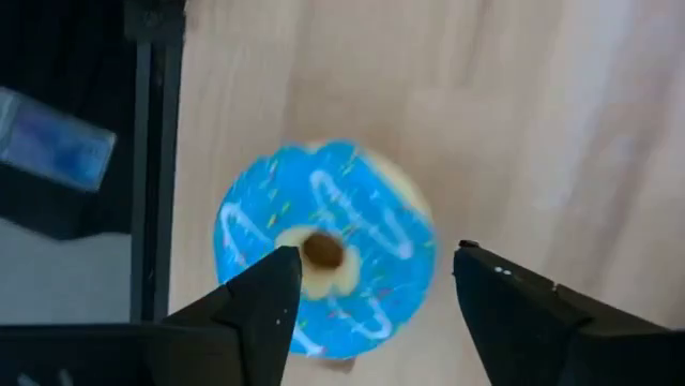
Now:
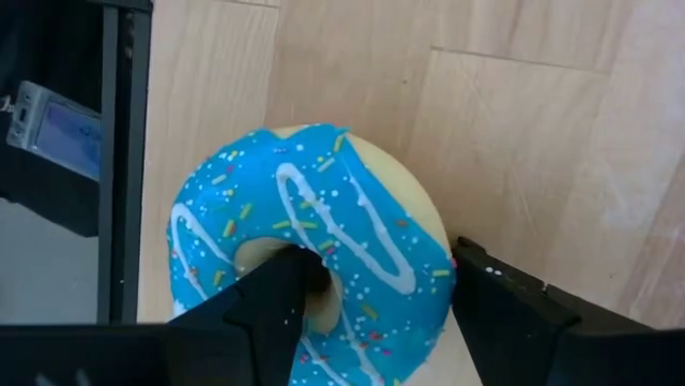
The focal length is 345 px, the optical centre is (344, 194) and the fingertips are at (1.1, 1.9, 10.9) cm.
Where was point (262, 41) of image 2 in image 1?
[279, 79]
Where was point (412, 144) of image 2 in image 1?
[400, 152]
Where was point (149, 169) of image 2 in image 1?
[183, 178]
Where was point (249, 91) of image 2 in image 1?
[268, 115]
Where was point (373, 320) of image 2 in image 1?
[384, 279]
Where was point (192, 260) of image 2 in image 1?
[241, 246]
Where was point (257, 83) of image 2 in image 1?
[275, 108]
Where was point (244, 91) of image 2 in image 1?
[263, 115]
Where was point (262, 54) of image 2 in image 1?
[279, 88]
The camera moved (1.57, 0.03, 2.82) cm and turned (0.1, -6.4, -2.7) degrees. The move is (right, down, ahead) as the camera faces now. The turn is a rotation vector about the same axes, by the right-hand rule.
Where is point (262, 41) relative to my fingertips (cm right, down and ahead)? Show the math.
Match in image 1: (279, 79)
Lens distortion: small
Corrected for the turn = (279, 79) rotated by (-0.1, 6.4, 2.7) degrees = (324, 79)
Disparity in x = 324 - 262 = 62 px
Pixels from centre = 324 - 344 = -20 px
Depth = (focal length * move right - pixels from centre * move ahead) / disparity = (345 * 1.57 - (-20) * 2.82) / 62 = (541.65 - (-56.4)) / 62 = 598.05 / 62 = 9.6 cm
Right of the camera = (x - centre x) * depth / focal length = (262 - 344) * 9.6 / 345 = -2.3 cm
Down from the camera = (y - centre y) * depth / focal length = (41 - 194) * 9.6 / 345 = -4.3 cm
From the fingertips = (right, down, depth) - fingertips = (-2.3, -4.3, 9.6) - (1.1, 1.9, 10.9) = (-3.4, -6.2, -1.3) cm
Is that point where the fingertips would close? no
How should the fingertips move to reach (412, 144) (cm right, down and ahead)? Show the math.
Match in image 1: (400, 152)
Lens distortion: small
Corrected for the turn = (400, 152) rotated by (-0.1, 6.4, 2.7) degrees = (442, 155)
Disparity in x = 442 - 412 = 30 px
Pixels from centre = 442 - 344 = 98 px
Depth = (focal length * move right - pixels from centre * move ahead) / disparity = (345 * 1.57 - 98 * 2.82) / 30 = (541.65 - 276.36) / 30 = 265.29 / 30 = 8.8 cm
Right of the camera = (x - centre x) * depth / focal length = (412 - 344) * 8.8 / 345 = 1.7 cm
Down from the camera = (y - centre y) * depth / focal length = (144 - 194) * 8.8 / 345 = -1.3 cm
From the fingertips = (right, down, depth) - fingertips = (1.7, -1.3, 8.8) - (1.1, 1.9, 10.9) = (0.6, -3.2, -2.1) cm
Is that point where the fingertips would close? no
